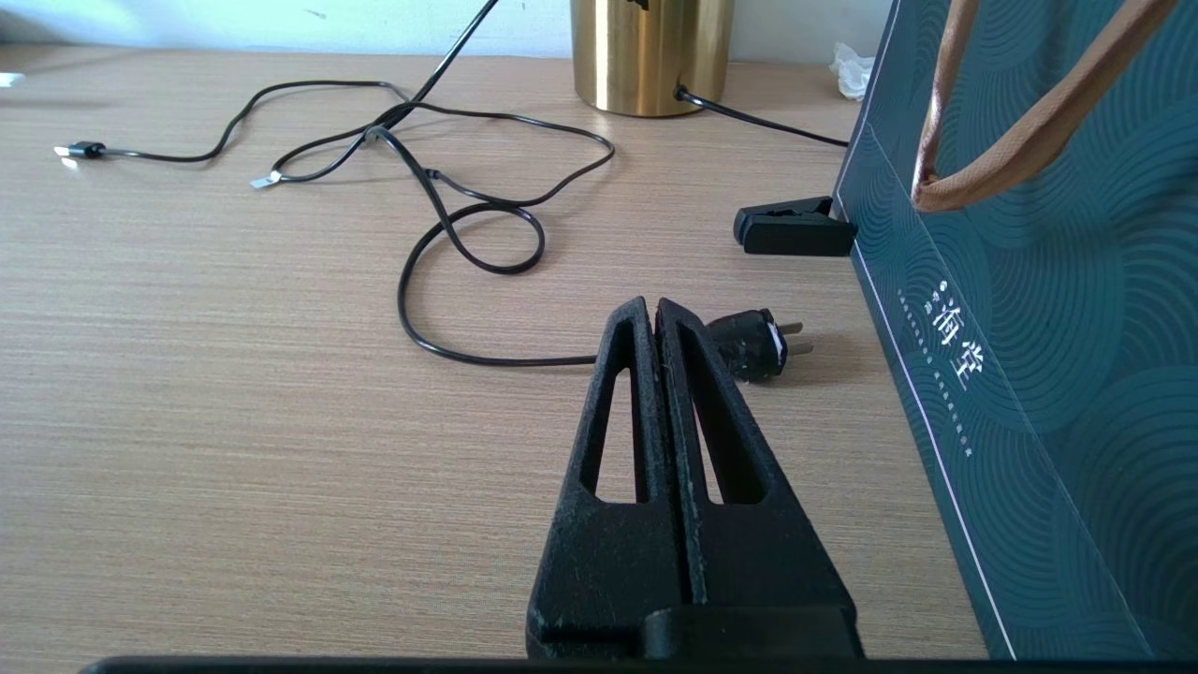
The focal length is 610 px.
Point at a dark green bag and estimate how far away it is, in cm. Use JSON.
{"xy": [1021, 355], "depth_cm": 19.0}
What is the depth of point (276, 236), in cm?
35.4
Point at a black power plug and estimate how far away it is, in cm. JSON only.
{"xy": [748, 344], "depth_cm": 26.6}
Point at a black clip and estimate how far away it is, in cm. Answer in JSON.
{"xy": [790, 229], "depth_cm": 33.6}
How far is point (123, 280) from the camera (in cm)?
32.6
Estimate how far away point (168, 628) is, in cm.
19.9
